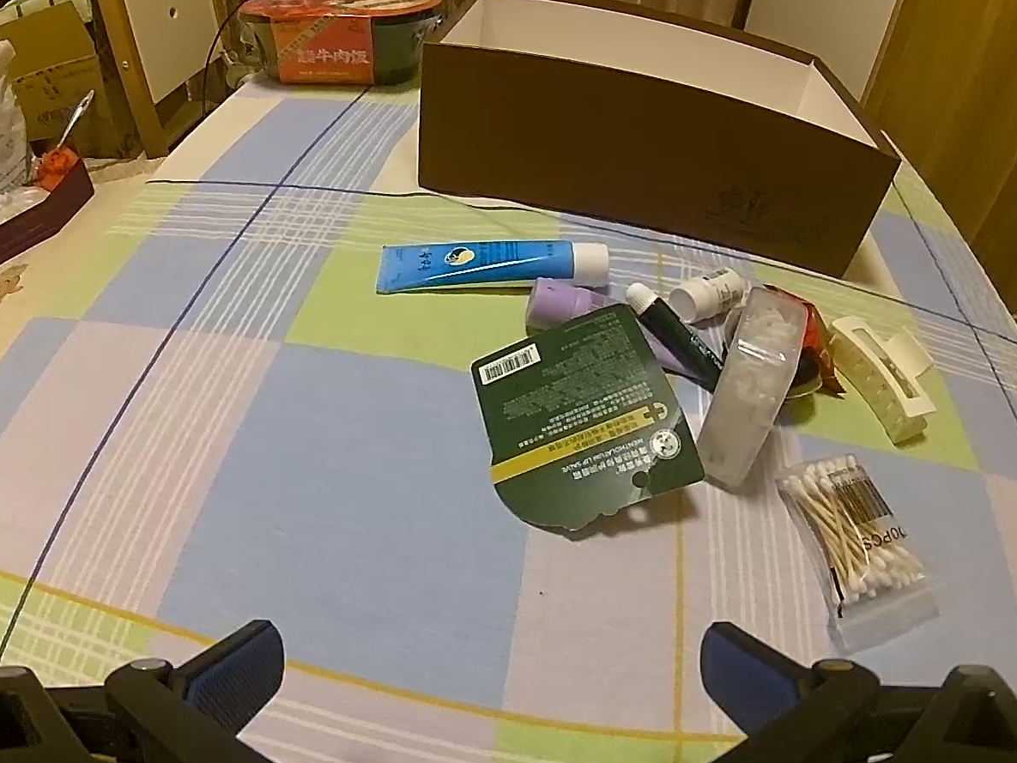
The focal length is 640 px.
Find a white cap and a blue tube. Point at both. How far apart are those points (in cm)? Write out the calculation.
White cap: at (590, 254), depth ≈ 36.3 cm
Blue tube: at (456, 262), depth ≈ 36.8 cm
Offset across the image ≈ 8.0 cm
Depth offset = 36.8 - 36.3 = 0.5 cm
Distance = √(offset across the image² + depth offset²) = √(8.0² + 0.5²) = 8.0 cm
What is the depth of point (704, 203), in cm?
40.7
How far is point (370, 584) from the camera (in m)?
0.256
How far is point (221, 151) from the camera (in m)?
0.464
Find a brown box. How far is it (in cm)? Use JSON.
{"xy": [575, 103], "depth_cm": 36.4}
